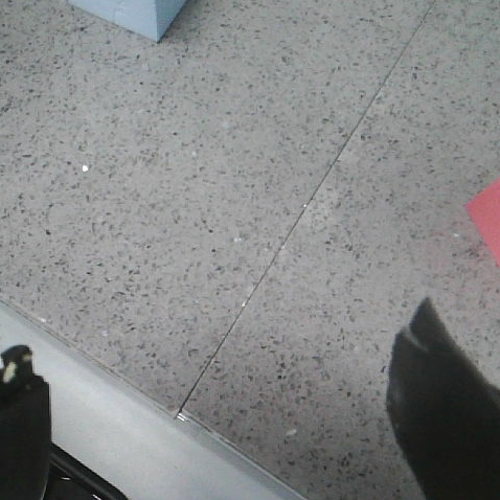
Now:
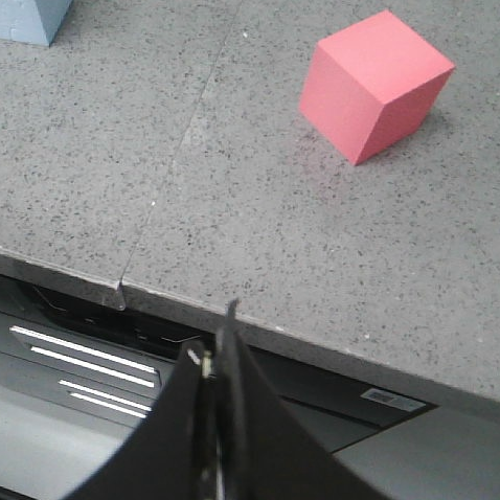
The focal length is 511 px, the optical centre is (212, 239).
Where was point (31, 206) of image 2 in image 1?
[92, 271]
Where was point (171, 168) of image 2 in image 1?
[277, 257]
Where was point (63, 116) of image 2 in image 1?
[156, 148]
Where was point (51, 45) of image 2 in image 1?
[161, 41]
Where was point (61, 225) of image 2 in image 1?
[123, 307]
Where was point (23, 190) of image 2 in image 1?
[87, 245]
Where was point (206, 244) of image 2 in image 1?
[302, 383]
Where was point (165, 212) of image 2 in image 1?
[257, 322]
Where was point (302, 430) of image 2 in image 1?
on the gripper
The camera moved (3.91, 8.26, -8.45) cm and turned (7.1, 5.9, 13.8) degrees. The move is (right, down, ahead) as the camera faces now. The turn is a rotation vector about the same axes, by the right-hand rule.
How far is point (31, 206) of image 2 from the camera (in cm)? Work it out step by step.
Match in image 1: (92, 271)
Lens distortion: small
With the camera's turn undone = (92, 271) rotated by (-7.1, -5.9, -13.8) degrees = (52, 373)
Parallax in y = 373 - 206 = 167 px
Pixels from centre = 373 - 239 = 134 px
Depth = (focal length × move down - pixels from centre × move ahead) / parallax = (511 × 8.26 - 134 × (-8.45)) / 167 = (4220.86 - (-1132.3)) / 167 = 5353.16 / 167 = 32.1 cm
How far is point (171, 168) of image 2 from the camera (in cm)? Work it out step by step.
Match in image 1: (277, 257)
Lens distortion: small
With the camera's turn undone = (277, 257) rotated by (-7.1, -5.9, -13.8) degrees = (235, 310)
Parallax in y = 310 - 168 = 142 px
Pixels from centre = 310 - 239 = 71 px
Depth = (focal length × move down - pixels from centre × move ahead) / parallax = (511 × 8.26 - 71 × (-8.45)) / 142 = (4220.86 - (-599.95)) / 142 = 4820.81 / 142 = 33.9 cm
